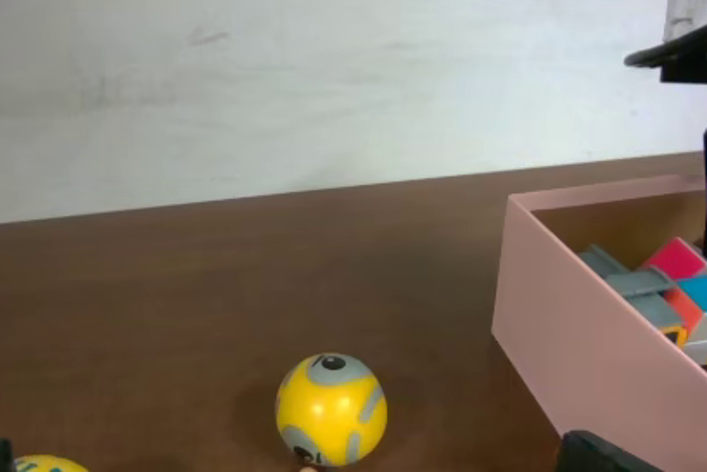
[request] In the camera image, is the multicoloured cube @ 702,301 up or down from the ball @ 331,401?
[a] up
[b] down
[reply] a
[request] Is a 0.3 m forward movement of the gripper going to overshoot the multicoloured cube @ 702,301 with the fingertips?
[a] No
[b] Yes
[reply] b
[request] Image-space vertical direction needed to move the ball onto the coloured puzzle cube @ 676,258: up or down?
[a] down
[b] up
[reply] b
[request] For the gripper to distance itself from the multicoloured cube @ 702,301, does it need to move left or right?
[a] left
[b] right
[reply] a
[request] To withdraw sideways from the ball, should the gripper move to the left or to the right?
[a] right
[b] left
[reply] b
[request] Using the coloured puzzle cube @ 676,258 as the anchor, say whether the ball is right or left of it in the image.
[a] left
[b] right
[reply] a
